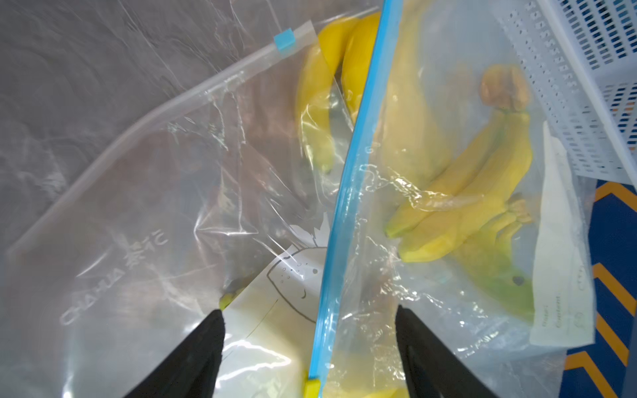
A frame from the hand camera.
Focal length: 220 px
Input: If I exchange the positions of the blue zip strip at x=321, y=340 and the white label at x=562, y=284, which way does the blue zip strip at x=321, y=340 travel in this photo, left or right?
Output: right
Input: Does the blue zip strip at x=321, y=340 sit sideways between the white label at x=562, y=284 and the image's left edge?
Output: yes
